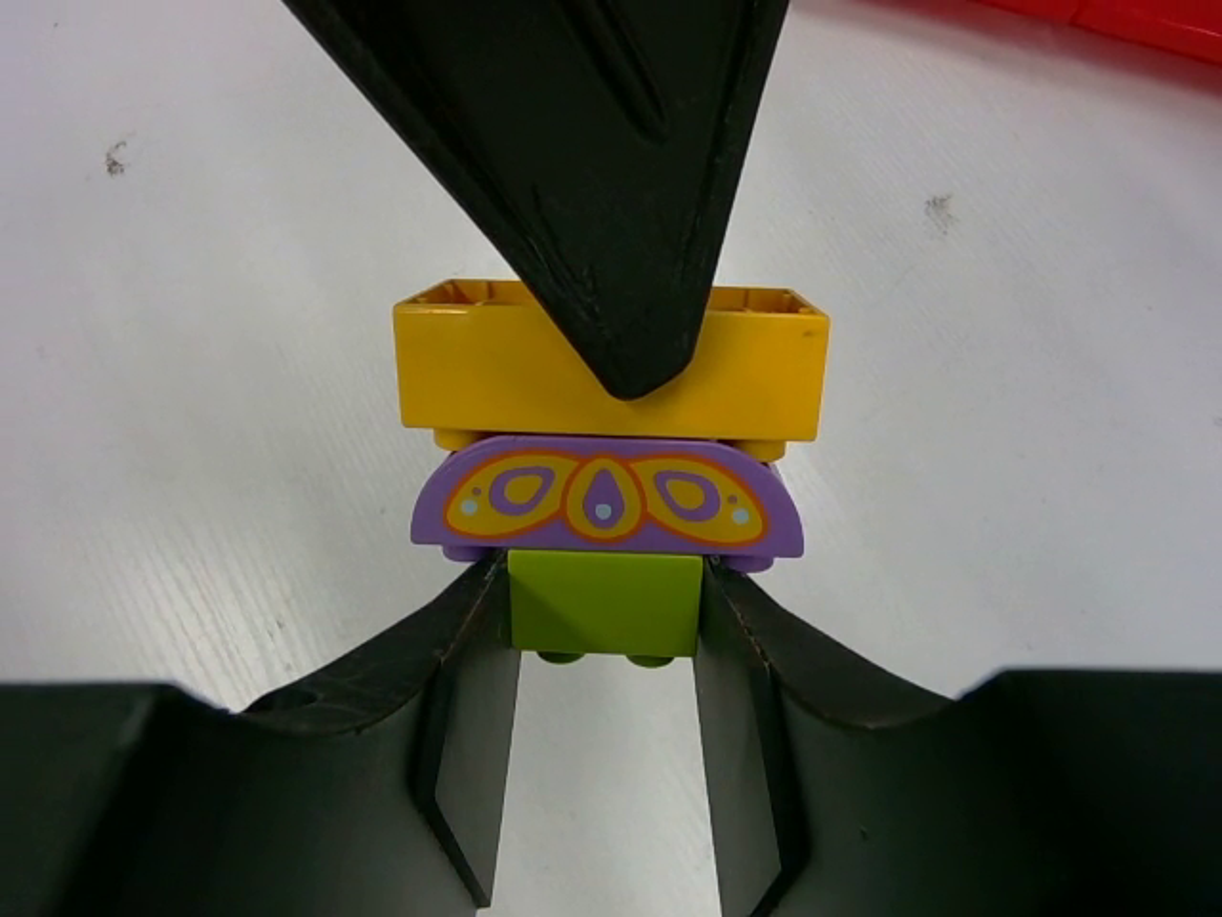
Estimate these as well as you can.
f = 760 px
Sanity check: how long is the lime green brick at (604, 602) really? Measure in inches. That's around 1.2 in.
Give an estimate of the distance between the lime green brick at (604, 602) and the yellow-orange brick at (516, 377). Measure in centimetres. Just about 4.0 cm.
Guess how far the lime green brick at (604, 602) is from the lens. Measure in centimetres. It's roughly 12.5 cm from the lens.
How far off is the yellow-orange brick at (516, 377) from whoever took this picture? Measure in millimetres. Roughly 113 mm from the viewpoint.
